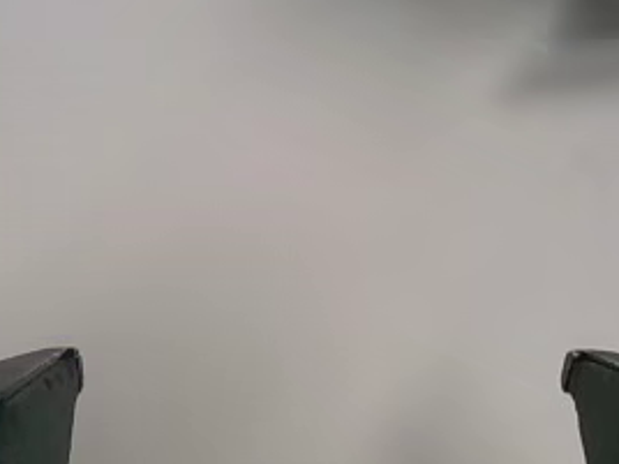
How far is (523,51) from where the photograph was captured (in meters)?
0.254

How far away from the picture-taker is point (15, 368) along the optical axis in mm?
87

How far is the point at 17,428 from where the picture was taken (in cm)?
7.6

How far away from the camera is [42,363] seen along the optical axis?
0.089 metres
